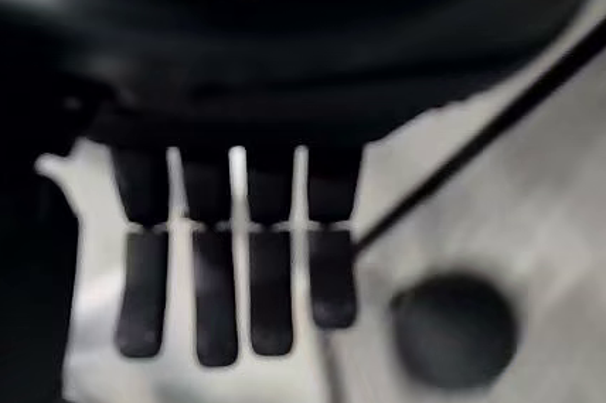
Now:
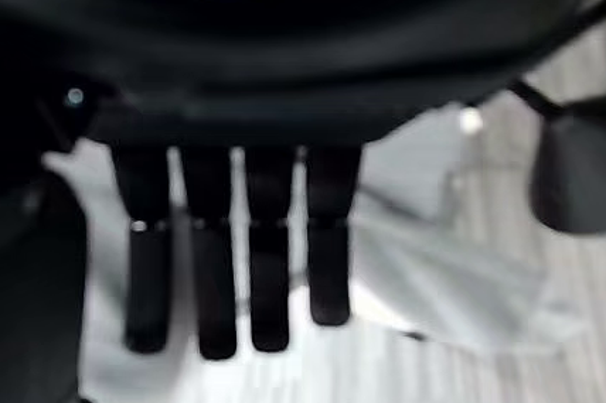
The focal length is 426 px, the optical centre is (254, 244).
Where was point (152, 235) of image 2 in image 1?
moved
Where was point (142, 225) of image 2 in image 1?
moved
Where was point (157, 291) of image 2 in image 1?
moved
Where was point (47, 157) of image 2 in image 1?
on the gripper
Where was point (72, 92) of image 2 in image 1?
on the gripper
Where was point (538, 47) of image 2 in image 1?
on the gripper
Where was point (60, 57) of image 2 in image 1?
on the gripper
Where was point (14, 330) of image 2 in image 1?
on the gripper
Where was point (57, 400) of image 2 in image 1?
on the gripper
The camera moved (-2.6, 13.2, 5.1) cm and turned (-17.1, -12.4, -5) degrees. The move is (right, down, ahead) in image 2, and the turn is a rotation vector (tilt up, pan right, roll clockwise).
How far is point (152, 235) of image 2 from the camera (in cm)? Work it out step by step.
In image 1: it moved, so can't triangulate
Estimated depth ≈ 11.8 cm
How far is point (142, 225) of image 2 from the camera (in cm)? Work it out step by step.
In image 1: it moved, so can't triangulate
Estimated depth ≈ 11.7 cm
